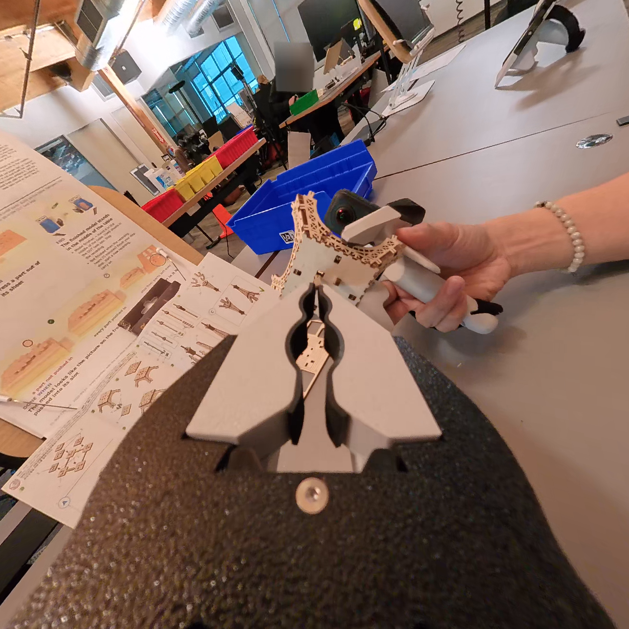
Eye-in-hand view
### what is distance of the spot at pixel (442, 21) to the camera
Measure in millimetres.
4749 millimetres

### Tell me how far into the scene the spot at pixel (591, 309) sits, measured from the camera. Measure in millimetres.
231 millimetres

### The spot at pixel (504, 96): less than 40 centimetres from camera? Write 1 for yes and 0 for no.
0

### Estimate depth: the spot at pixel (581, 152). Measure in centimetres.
36.7 centimetres

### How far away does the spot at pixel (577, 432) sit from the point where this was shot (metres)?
0.184 metres

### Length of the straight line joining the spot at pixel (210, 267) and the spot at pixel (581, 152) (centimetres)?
55.4 centimetres

